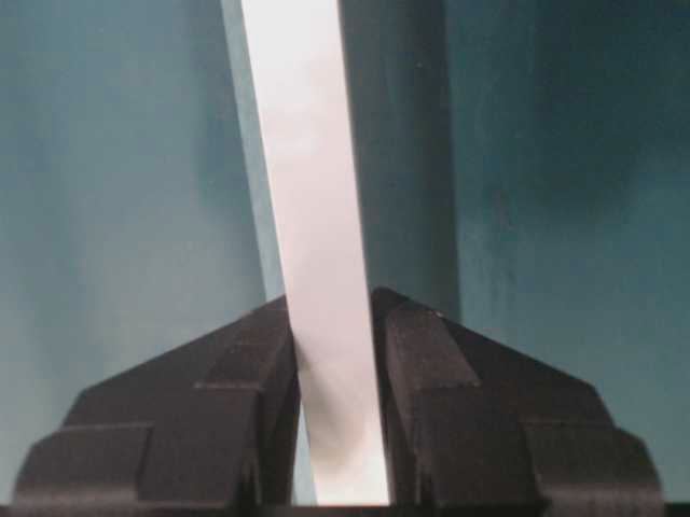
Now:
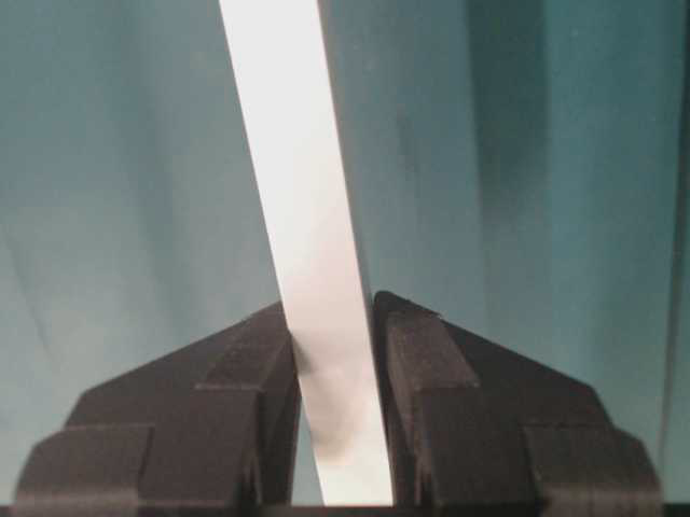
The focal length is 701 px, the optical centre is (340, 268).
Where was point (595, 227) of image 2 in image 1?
out of view
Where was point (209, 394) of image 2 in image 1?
on the gripper
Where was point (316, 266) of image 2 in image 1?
moved
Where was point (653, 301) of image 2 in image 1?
out of view
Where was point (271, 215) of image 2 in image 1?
moved
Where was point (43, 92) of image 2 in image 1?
out of view
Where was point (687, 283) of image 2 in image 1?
out of view
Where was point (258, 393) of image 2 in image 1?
on the gripper
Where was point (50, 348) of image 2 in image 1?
out of view
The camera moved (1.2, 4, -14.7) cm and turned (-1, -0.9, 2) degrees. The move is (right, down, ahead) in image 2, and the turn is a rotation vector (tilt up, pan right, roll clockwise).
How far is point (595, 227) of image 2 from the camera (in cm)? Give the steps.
Match in image 1: out of view, so can't triangulate
Depth ≈ 33.9 cm
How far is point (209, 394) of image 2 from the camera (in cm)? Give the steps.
Match in image 1: it moves with the camera, so can't triangulate
Depth ≈ 8.9 cm
